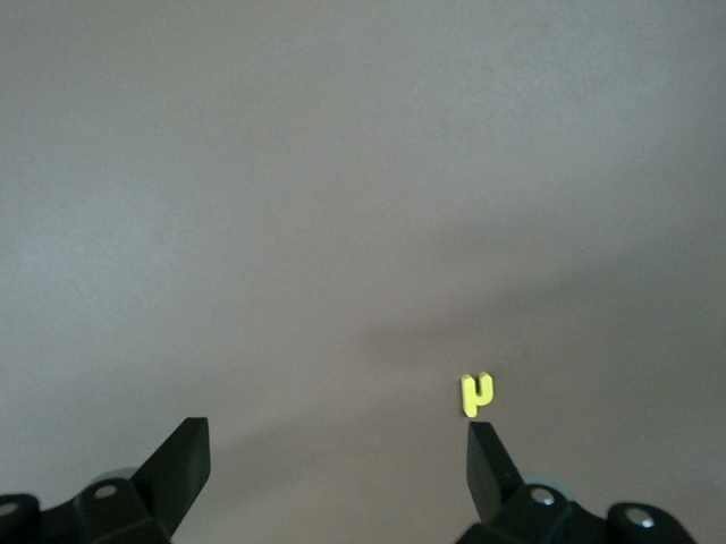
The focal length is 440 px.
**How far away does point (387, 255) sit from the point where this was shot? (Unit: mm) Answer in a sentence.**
Point (387, 255) sits 346 mm from the camera.

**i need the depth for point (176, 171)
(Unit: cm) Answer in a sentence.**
Seen from the camera, point (176, 171) lies at a depth of 32.7 cm.

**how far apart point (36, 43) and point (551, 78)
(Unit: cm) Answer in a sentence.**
The segment joining point (36, 43) and point (551, 78) has a length of 38.1 cm.

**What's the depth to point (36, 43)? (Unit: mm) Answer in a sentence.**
Relative to the camera, point (36, 43) sits at a depth of 310 mm.

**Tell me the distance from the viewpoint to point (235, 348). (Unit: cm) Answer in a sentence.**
In this image, the depth of point (235, 348) is roughly 34.4 cm.

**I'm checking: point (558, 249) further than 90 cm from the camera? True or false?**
false

